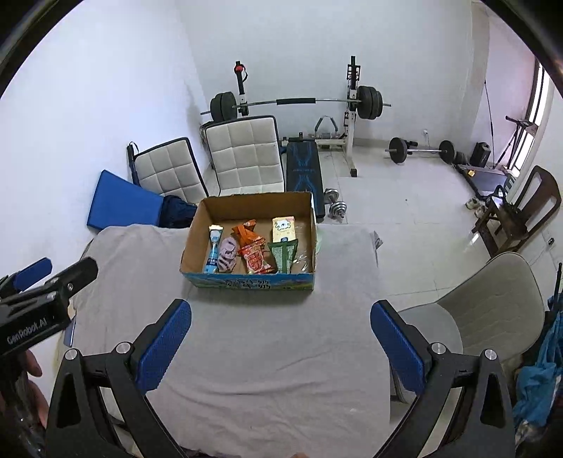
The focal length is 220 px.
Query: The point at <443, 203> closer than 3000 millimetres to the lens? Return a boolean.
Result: True
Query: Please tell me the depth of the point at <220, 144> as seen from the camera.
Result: ~1082 millimetres.
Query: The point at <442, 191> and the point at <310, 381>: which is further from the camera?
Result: The point at <442, 191>.
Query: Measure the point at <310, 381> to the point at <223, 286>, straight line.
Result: ~321 millimetres.
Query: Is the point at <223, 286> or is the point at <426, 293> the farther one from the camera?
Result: The point at <426, 293>.
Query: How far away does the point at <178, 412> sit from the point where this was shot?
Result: ~360 millimetres.
